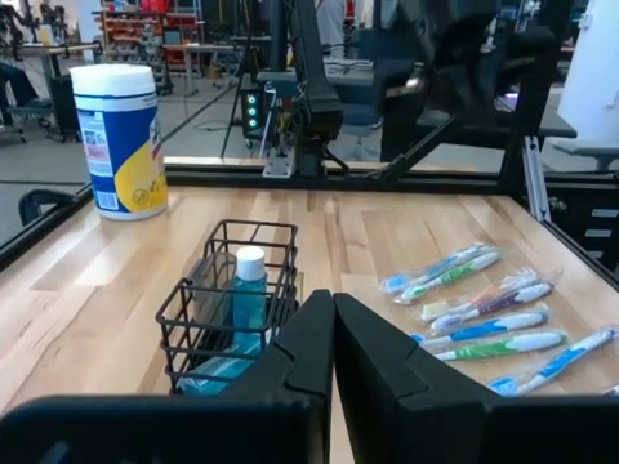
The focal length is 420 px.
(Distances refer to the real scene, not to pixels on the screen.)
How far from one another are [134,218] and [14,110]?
158.46 inches

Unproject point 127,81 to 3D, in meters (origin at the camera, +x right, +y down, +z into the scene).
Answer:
(-0.250, -0.205, 0.560)

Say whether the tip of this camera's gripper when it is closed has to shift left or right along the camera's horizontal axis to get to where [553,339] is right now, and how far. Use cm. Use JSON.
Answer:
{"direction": "right", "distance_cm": 23.3}

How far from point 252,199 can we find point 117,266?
270mm

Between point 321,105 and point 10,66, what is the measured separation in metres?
4.241

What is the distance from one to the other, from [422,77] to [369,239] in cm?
23.6

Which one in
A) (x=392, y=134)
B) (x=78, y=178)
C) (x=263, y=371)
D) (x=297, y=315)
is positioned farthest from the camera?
(x=78, y=178)

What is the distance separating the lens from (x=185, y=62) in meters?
4.375

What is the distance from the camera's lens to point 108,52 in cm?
423.0

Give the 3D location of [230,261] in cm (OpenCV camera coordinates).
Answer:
(-7.5, 2.7, 39.1)

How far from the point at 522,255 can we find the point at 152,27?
4649 millimetres

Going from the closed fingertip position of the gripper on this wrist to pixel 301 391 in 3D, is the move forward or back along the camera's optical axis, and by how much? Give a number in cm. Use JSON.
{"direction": "back", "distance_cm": 5.1}

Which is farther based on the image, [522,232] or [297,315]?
[522,232]

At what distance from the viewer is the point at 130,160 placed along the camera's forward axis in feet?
1.960

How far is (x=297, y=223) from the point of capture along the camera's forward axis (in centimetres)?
64.3

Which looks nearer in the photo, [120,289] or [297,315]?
[297,315]

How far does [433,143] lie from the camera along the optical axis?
2.504 ft

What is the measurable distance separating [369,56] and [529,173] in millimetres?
835

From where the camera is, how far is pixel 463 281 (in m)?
0.519

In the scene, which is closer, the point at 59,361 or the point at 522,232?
the point at 59,361

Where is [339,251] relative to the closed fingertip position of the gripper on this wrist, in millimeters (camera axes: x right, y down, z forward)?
(34, 7, 460)

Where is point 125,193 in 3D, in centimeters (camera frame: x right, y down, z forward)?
(-27.4, -5.7, 61.1)

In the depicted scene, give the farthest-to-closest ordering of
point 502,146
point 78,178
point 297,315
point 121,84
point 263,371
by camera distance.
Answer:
point 78,178
point 502,146
point 121,84
point 297,315
point 263,371

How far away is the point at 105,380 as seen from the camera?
350mm

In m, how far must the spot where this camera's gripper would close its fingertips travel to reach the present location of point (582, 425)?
0.075

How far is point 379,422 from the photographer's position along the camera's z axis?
0.068m

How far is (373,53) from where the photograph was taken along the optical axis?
4.519 ft
